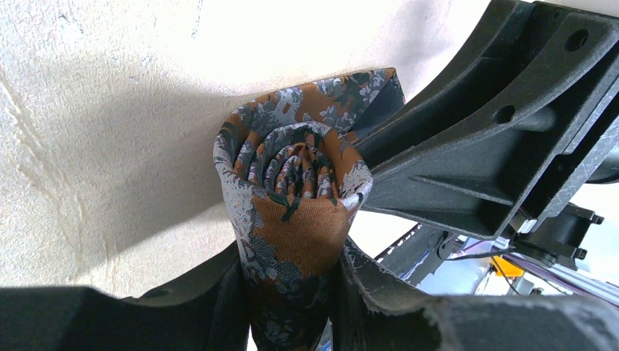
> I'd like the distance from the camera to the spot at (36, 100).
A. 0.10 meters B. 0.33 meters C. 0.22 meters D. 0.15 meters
A
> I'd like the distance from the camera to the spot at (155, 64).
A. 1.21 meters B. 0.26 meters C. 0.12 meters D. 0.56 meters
C
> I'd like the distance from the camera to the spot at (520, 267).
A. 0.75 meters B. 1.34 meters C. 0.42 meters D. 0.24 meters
A
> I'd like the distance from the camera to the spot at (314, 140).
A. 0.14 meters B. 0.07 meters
A
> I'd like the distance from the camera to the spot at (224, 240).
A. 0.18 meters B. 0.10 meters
A
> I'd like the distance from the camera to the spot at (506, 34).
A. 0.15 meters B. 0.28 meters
A
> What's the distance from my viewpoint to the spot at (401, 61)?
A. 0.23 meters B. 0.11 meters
A
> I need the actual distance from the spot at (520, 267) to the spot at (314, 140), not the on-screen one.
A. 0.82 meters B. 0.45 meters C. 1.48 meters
A
